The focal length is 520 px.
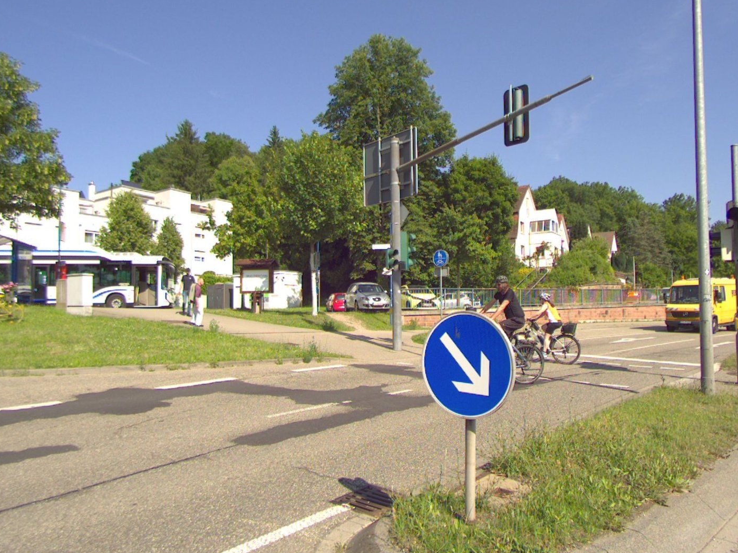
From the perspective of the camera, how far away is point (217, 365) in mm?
11208

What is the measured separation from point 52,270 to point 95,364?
44.3ft

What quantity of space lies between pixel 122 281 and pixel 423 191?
96.5ft

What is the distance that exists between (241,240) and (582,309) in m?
22.7

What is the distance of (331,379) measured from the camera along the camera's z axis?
948 centimetres

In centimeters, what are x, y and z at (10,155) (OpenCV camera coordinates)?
(-1194, -388, 1718)

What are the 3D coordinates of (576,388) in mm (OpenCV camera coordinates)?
(3427, 1780, 8593)

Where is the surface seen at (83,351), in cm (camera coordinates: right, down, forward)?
(-649, 164, 1164)

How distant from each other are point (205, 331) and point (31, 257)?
1528 cm

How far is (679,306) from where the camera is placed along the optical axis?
88.2 feet

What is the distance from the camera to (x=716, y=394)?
7300mm

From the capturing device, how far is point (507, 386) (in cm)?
905

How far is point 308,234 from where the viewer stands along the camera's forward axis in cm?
2161

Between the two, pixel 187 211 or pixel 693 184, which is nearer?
pixel 693 184

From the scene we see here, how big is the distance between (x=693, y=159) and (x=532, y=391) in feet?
13.6

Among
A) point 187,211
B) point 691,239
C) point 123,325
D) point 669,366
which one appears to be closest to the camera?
point 691,239

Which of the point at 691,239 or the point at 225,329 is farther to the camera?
the point at 225,329

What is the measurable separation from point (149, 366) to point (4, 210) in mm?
11045

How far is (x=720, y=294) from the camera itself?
2779 centimetres

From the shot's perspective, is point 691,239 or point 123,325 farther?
point 123,325

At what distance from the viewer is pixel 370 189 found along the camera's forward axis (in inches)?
651

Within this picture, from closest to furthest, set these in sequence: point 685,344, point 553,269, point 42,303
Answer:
point 685,344 → point 42,303 → point 553,269

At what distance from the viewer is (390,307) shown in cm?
1533
